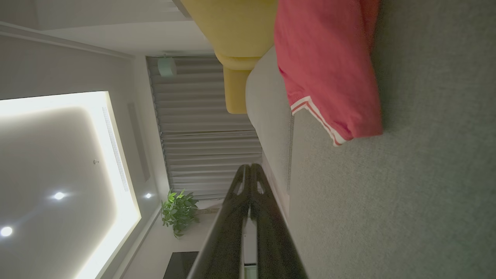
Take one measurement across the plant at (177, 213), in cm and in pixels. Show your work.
Physical size ≈ 59.9 cm
Endpoints: (161, 215), (195, 212)
Size in pixels = √((195 − 161)² + (215 − 212)²) = 34 px
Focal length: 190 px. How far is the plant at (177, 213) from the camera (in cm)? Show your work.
Depth = focal length × physical size ÷ size in pixels = 190 × 59.9 ÷ 34 = 334.7 cm
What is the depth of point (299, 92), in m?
0.26
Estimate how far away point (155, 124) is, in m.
3.67
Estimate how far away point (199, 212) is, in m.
3.67
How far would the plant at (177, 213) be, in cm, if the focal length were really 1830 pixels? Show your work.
Depth = focal length × physical size ÷ size in pixels = 1830 × 59.9 ÷ 34 = 3224.0 cm
